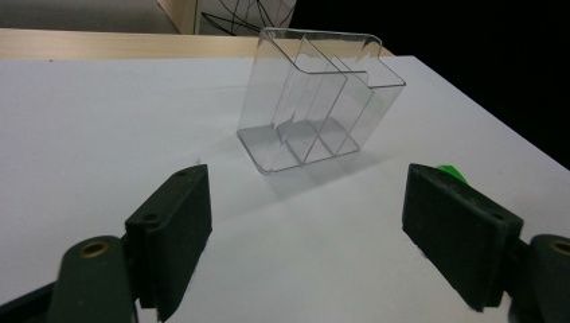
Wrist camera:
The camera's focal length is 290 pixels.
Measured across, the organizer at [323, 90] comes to 13 centimeters.
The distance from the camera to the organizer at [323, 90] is 20 centimeters.
